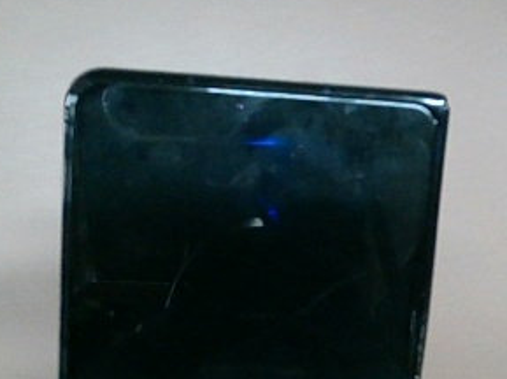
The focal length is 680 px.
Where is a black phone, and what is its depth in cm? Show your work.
Position in the image: (251, 225)
Endpoints: (62, 343), (421, 351)
Size in the image = sqrt((421 - 62)**2 + (351 - 343)**2) = 359 px
Actual size ~ 6.8 cm
Depth = focal length * actual size / size in the image = 680 * 6.8 / 359 = 12.9 cm
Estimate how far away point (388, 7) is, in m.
0.37
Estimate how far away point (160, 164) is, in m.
0.12
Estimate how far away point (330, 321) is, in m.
0.13
